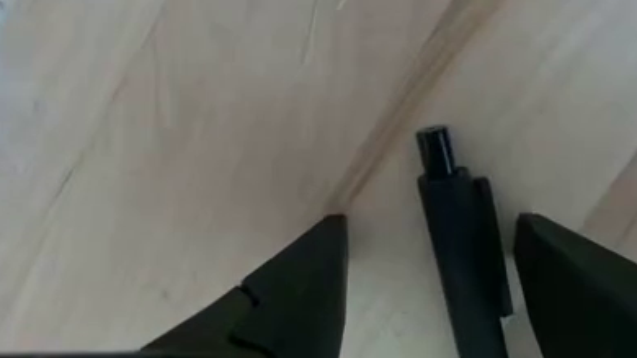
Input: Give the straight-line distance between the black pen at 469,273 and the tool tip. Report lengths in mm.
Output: Approximately 19 millimeters.
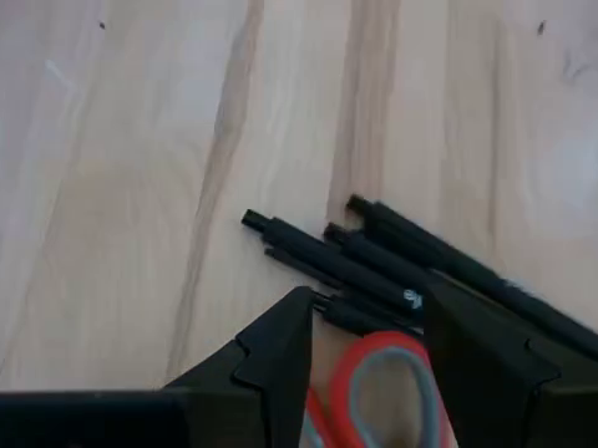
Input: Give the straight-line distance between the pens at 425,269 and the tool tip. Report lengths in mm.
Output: Approximately 49 millimeters.
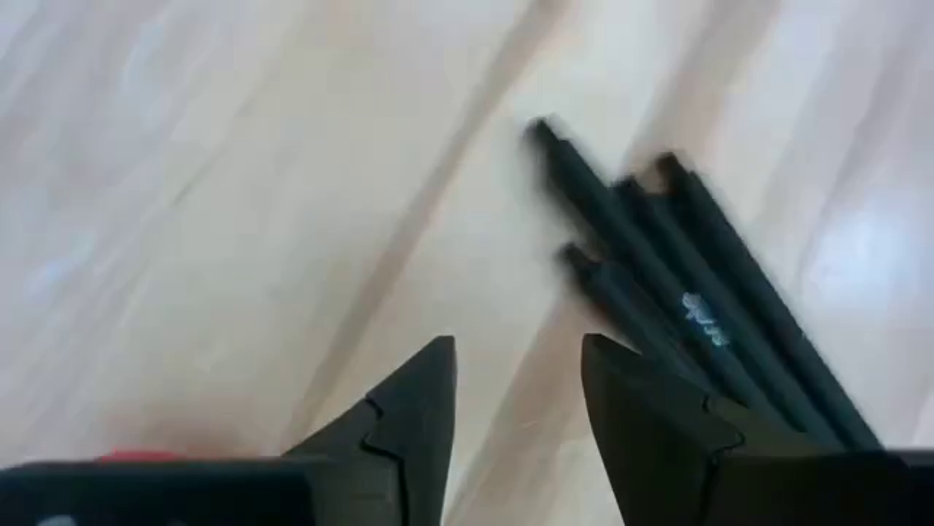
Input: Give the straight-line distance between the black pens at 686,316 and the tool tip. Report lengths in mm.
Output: Approximately 50 millimeters.
